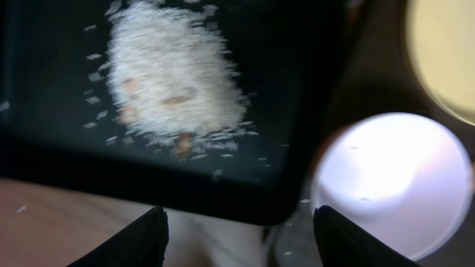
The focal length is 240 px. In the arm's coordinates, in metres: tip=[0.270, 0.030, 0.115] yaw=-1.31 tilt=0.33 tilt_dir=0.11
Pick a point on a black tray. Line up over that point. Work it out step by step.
Black tray: pixel (283, 33)
Where the gripper would land: (231, 154)
Offset right in the image ≈ 0.043 m
Offset up in the image ≈ 0.103 m
Image right, in the arm's axes = (cos(yaw), sin(yaw)) = (cos(-1.31), sin(-1.31)) = (0.258, -0.966)
Image up, in the arm's axes = (-sin(yaw), cos(yaw)) = (0.966, 0.258)
Move = offset right × image right + offset up × image up = 0.043 × (0.258, -0.966) + 0.103 × (0.966, 0.258) = (0.111, -0.015) m
New position = tip + move = (0.270, 0.030) + (0.111, -0.015) = (0.381, 0.015) m
Distance to move = √(0.111² + (-0.015)²) = 0.112 m
Lined up to begin with (within 0.02 m)? 0.112 ≥ 0.02, so no
